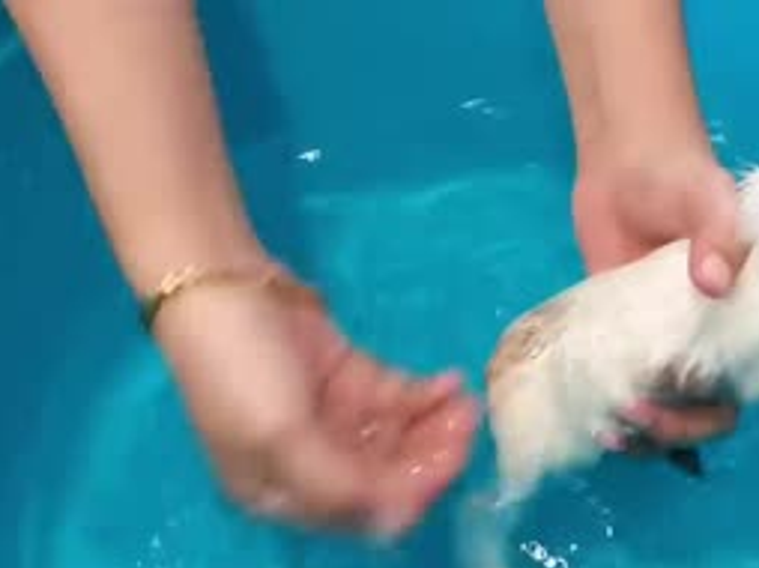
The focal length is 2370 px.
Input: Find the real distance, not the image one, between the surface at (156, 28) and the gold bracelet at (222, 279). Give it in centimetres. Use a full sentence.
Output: Taking depth into account, the surface at (156, 28) and the gold bracelet at (222, 279) are 11 cm apart.
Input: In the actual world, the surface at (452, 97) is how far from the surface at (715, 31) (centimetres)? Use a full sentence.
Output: From the surface at (452, 97) to the surface at (715, 31) it is 13 cm.
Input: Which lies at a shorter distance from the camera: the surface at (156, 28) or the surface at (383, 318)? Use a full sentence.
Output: Looking at the surface at (156, 28) and the surface at (383, 318), what sits nearer the lens is the surface at (156, 28).
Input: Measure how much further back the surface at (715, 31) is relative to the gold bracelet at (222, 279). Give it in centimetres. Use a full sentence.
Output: The surface at (715, 31) is farther from the camera than the gold bracelet at (222, 279) by 22 cm.
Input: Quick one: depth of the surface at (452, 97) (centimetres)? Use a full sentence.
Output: As far as I can tell, the surface at (452, 97) is 108 cm from the camera.
